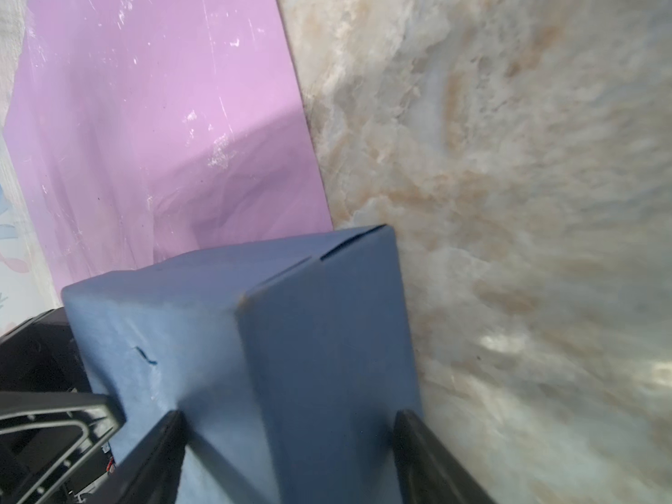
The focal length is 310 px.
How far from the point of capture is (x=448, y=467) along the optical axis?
0.073 meters

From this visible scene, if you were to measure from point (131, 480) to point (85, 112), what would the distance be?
11.00 inches

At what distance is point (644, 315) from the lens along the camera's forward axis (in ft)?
0.288

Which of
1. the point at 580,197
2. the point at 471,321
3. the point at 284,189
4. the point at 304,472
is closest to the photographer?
the point at 304,472

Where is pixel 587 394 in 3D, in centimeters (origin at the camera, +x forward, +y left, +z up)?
(9.8, -7.0, -3.8)

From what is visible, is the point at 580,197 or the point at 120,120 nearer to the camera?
the point at 580,197

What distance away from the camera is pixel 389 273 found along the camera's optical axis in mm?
109

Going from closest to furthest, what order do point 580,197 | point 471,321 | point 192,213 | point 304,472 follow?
point 304,472, point 580,197, point 471,321, point 192,213

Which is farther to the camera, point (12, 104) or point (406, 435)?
point (12, 104)

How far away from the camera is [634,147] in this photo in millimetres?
81

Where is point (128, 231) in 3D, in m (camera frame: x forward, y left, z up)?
(0.234, 0.175, 0.017)

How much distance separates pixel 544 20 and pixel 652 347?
0.080 meters

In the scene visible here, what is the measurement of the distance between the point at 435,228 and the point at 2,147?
672 mm

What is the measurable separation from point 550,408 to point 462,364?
2.5 centimetres

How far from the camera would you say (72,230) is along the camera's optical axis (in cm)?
31.2

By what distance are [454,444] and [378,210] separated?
0.289 ft

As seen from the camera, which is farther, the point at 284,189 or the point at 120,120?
the point at 120,120

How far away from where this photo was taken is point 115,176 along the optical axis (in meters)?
0.223

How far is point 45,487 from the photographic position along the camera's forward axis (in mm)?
115

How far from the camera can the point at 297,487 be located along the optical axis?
0.216 ft

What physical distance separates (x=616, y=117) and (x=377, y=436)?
96 millimetres

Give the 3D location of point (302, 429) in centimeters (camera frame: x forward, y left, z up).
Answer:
(6.8, 0.8, -3.7)

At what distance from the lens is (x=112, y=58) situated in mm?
184
